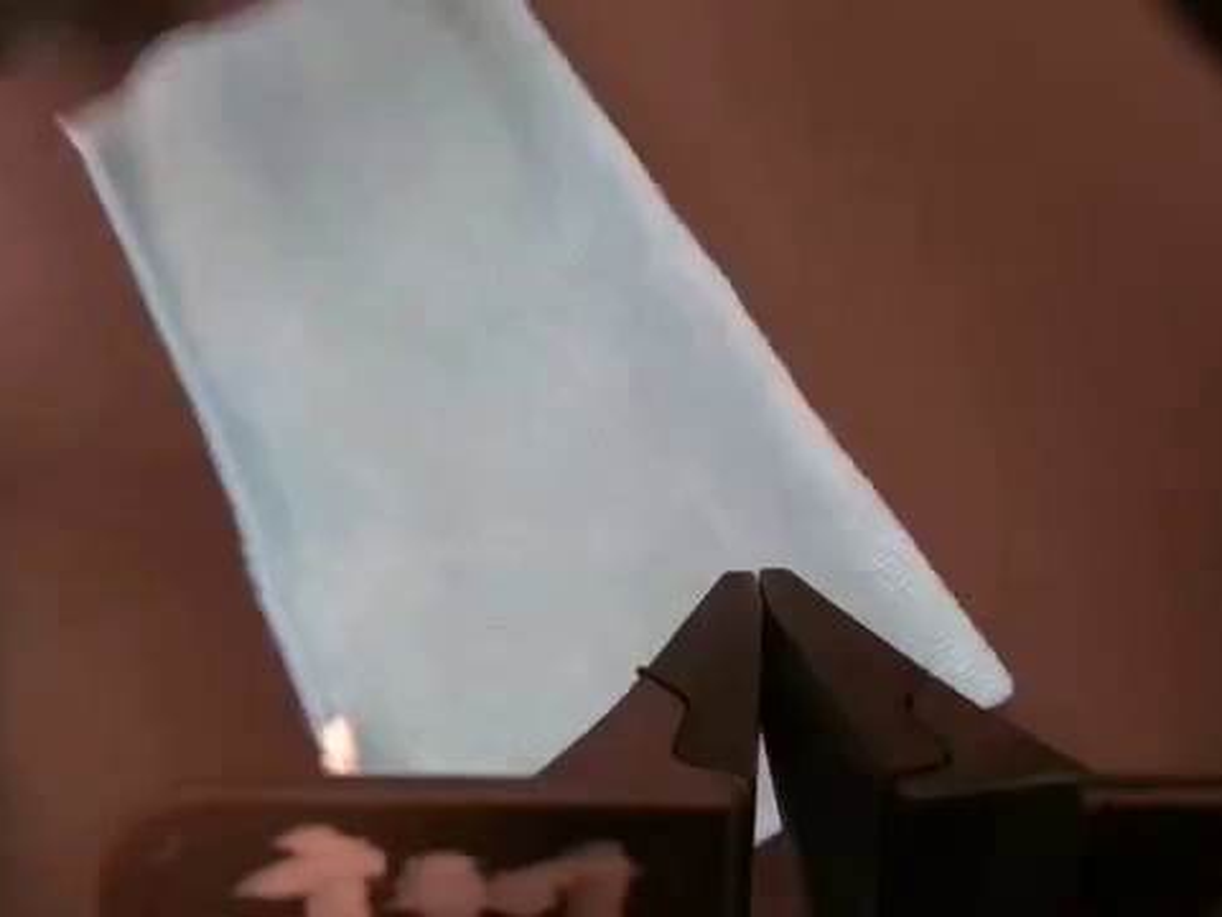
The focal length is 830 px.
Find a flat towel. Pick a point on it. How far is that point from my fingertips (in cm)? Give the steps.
Where the fingertips would meet: pixel (753, 604), depth ≈ 10.9 cm
Flat towel: pixel (492, 408), depth ≈ 23.0 cm
Forward = object depth − fingertip depth = 23.0 − 10.9 = 12.1 cm
Right of the fingertips ≈ -6.1 cm
Down from the fingertips ≈ -3.4 cm
Distance = √(forward² + right² + down²) = √(12.1² + (-6.1)² + (-3.4)²) = 14.0 cm
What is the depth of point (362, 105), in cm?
26.8
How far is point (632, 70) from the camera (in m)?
0.256
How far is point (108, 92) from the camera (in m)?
0.287
